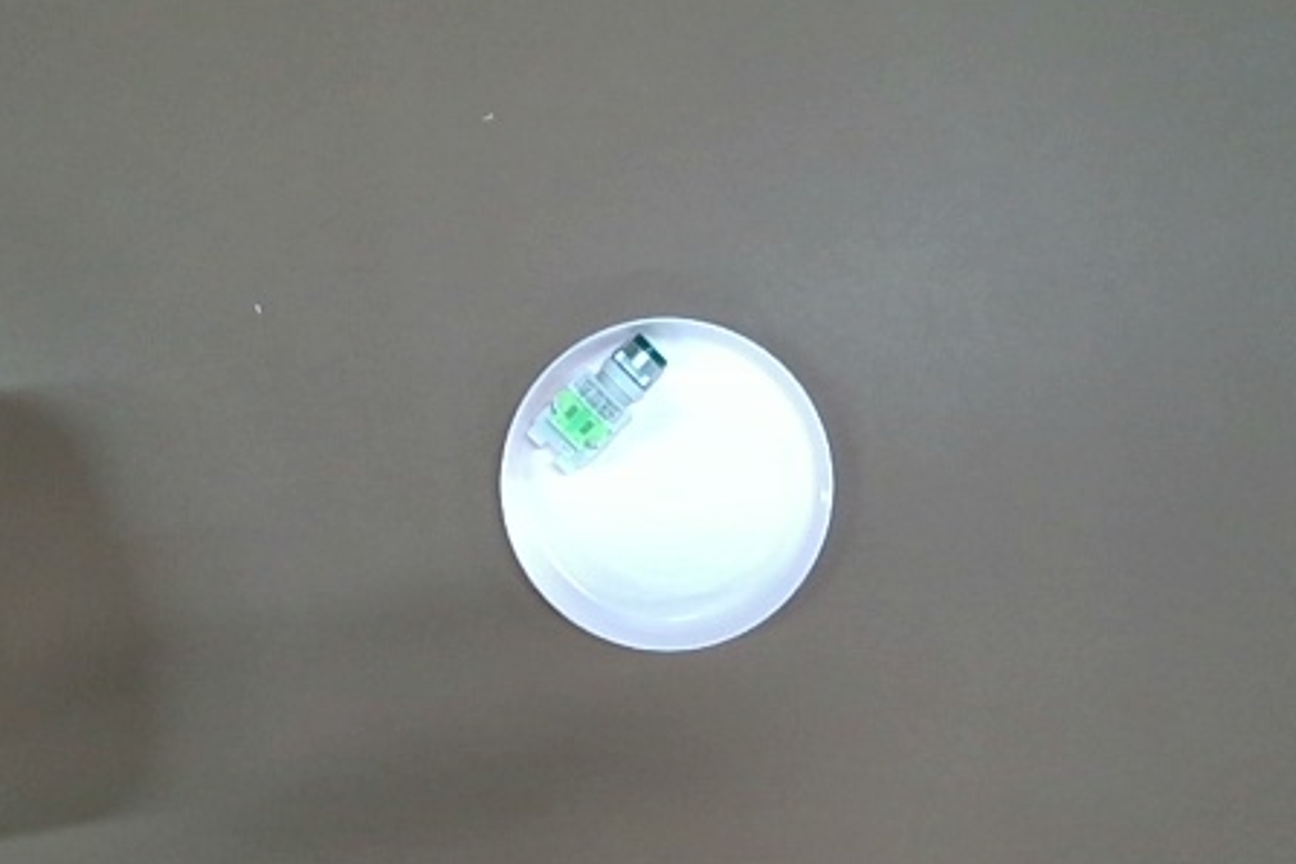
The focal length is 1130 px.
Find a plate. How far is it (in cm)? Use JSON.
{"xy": [668, 546], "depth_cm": 64.2}
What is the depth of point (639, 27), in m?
0.607
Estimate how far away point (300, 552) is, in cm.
64.7
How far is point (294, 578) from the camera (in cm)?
64.9
